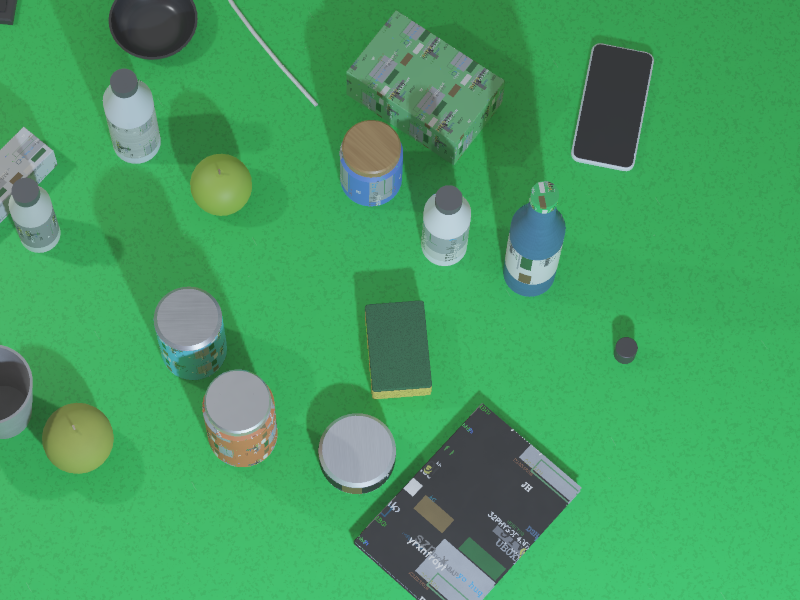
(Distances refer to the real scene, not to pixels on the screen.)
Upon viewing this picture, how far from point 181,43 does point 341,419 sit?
507 mm

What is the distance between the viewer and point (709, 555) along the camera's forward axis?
2.528m

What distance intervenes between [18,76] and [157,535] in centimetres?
58.2

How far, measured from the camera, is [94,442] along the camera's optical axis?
8.175ft

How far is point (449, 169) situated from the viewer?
8.792ft

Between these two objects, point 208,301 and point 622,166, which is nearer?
point 208,301

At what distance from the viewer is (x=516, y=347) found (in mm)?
2606

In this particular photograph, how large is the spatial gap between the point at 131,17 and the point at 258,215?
294 mm

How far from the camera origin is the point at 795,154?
2695 mm

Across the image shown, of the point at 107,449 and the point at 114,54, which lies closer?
the point at 107,449

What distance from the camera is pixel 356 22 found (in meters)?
2.743

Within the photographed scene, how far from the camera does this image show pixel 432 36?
2669 mm

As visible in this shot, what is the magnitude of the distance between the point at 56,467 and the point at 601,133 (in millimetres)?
736

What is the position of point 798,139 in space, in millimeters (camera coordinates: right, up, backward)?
(467, 188, -2701)

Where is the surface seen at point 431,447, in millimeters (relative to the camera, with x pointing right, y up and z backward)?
(35, -164, -2564)

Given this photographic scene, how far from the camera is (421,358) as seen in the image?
2565 mm

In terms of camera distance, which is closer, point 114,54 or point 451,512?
point 451,512

